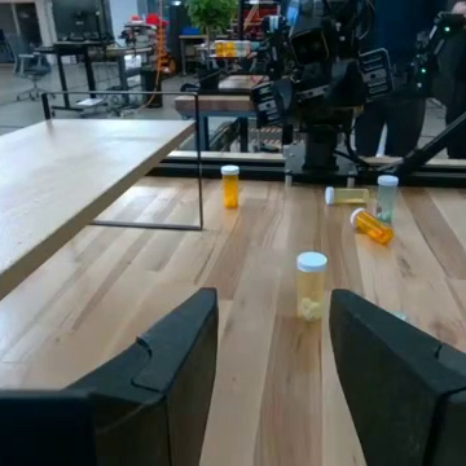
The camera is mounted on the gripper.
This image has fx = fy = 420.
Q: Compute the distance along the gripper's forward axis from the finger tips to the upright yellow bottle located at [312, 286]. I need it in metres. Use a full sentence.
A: Along the tool axis, the upright yellow bottle located at [312, 286] sits beyond the tool tip by 0.244 m.
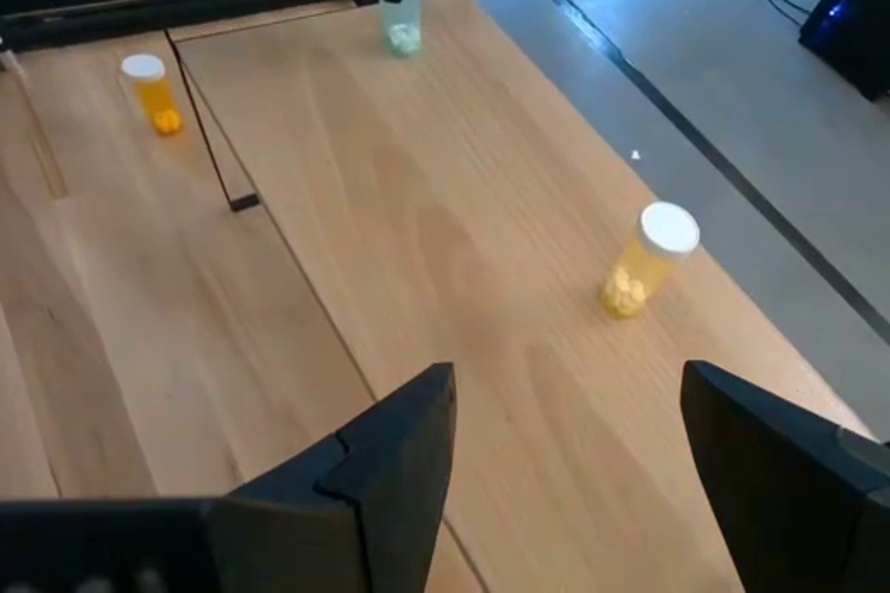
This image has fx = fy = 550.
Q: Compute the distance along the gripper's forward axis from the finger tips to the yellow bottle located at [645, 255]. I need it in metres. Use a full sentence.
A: Along the tool axis, the yellow bottle located at [645, 255] sits beyond the tool tip by 0.132 m.
